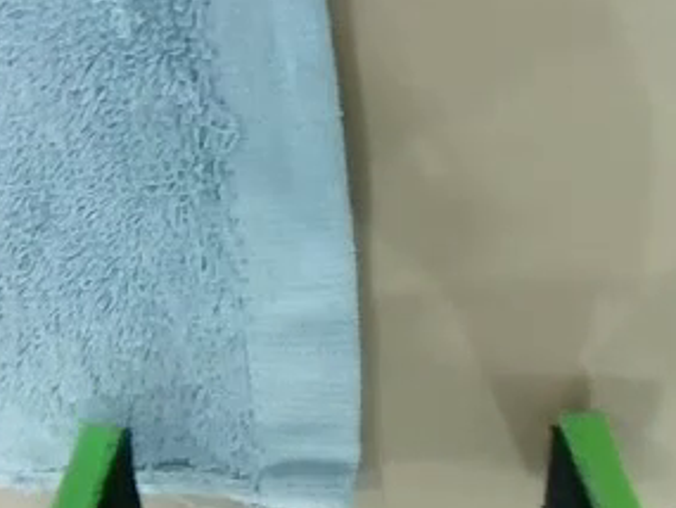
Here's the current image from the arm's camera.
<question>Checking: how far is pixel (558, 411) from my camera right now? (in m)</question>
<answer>0.147m</answer>
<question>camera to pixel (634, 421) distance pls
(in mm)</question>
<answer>146mm</answer>
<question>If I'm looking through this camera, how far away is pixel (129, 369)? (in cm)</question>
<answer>15.1cm</answer>
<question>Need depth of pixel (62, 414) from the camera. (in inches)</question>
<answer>6.2in</answer>
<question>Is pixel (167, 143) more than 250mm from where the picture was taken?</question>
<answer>nope</answer>
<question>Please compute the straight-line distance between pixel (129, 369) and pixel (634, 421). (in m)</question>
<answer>0.091m</answer>
